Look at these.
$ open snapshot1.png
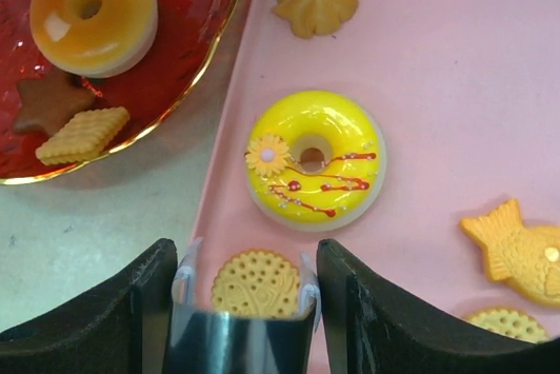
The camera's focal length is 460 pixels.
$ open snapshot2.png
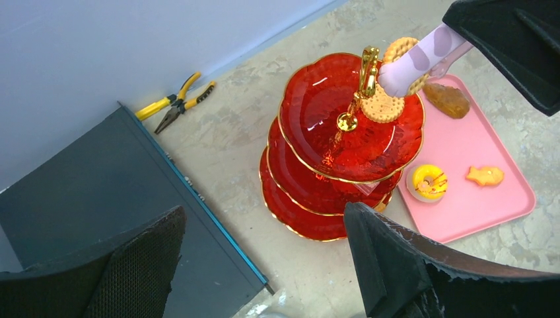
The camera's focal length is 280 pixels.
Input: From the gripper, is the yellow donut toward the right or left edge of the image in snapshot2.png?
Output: right
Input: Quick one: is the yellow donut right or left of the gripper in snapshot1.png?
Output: left
